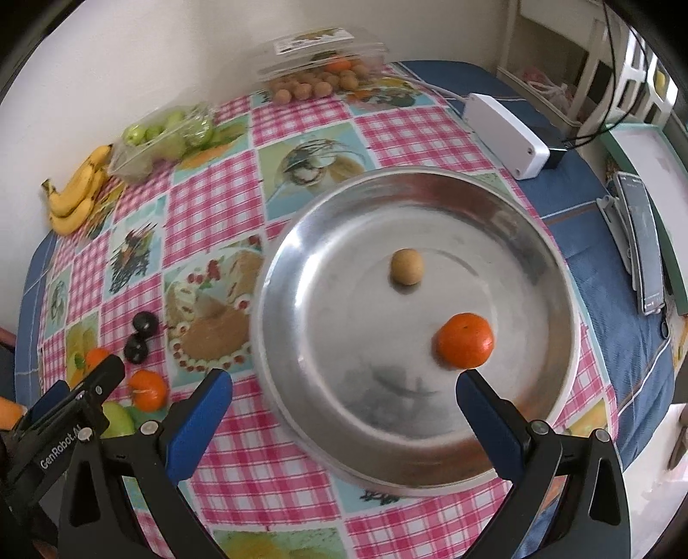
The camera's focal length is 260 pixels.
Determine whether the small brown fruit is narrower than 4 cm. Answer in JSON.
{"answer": true}
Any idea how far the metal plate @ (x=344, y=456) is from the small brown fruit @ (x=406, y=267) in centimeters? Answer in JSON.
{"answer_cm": 12.6}
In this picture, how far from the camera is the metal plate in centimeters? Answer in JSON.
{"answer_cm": 13.4}
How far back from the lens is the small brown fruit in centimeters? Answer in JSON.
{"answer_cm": 17.3}
